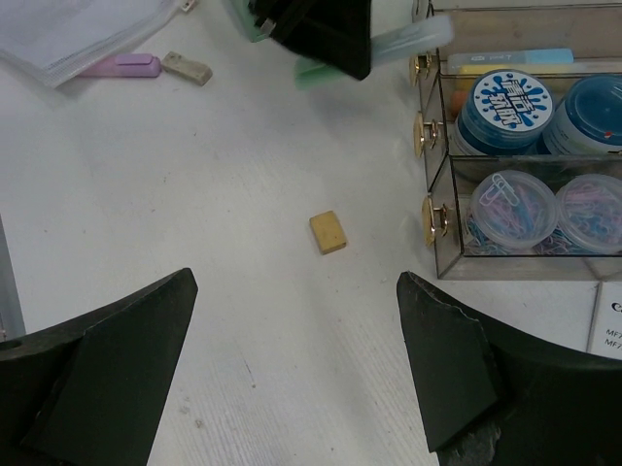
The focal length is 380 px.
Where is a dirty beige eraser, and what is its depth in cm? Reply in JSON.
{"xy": [190, 70], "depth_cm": 40.2}
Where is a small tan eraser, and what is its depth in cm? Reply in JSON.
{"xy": [328, 233], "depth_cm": 32.1}
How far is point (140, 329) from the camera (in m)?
0.104
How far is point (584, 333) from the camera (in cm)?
29.1
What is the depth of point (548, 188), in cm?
28.1
